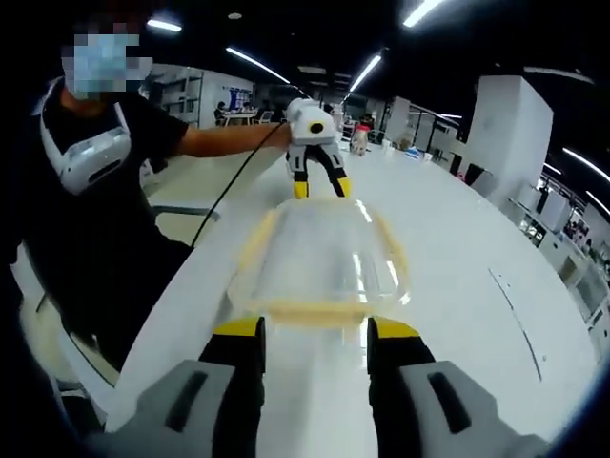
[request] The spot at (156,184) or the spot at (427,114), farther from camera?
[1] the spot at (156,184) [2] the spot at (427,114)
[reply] 2
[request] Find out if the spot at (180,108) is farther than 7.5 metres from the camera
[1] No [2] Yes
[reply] 1
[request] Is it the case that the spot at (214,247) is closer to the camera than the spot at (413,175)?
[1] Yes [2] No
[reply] 1
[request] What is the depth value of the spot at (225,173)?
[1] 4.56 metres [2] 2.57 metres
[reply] 2
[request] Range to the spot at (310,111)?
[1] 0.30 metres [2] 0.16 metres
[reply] 1
